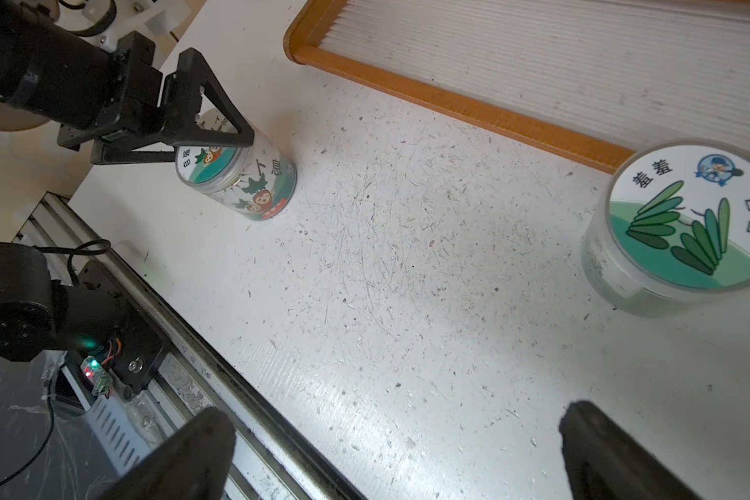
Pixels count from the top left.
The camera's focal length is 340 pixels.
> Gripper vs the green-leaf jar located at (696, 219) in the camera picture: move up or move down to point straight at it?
Up.
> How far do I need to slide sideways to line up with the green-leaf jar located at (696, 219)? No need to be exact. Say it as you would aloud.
One hundred fifty-nine millimetres right.
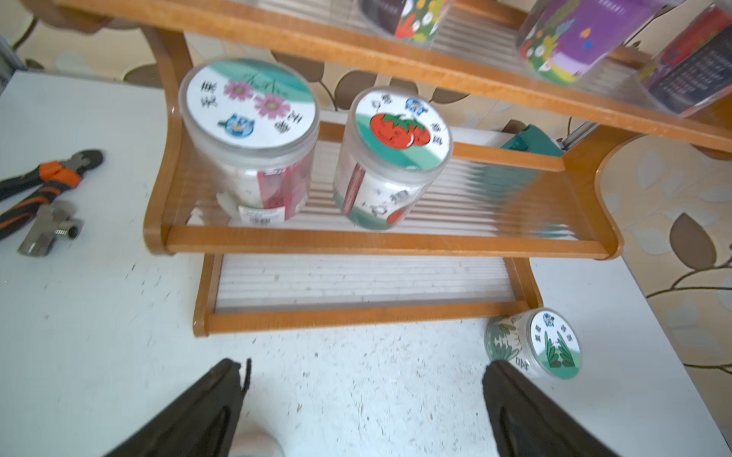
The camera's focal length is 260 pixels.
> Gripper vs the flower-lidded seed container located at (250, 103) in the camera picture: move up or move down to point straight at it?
Up.
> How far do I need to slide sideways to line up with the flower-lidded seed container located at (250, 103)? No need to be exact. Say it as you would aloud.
Seventy-three millimetres left.
